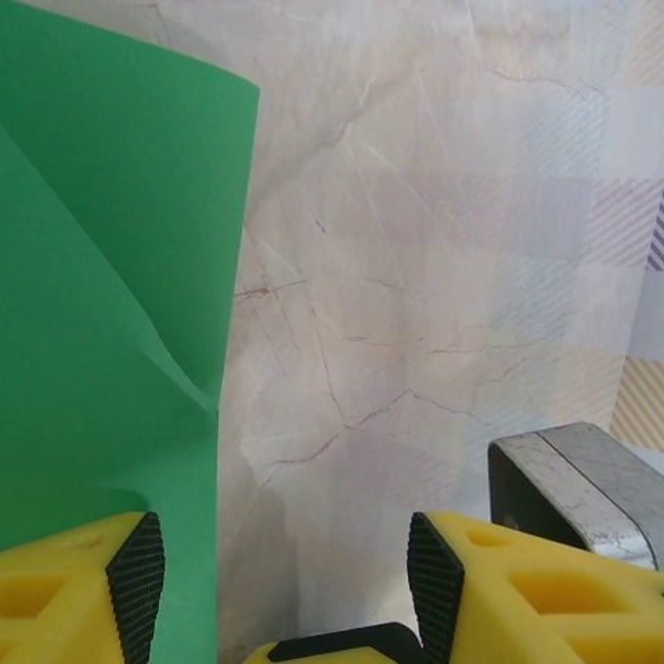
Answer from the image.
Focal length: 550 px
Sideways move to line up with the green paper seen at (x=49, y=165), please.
Close to 1.4 inches left.

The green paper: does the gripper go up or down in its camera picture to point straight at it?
Head up to aim at the green paper.

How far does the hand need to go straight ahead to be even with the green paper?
Something like 0.7 inches.

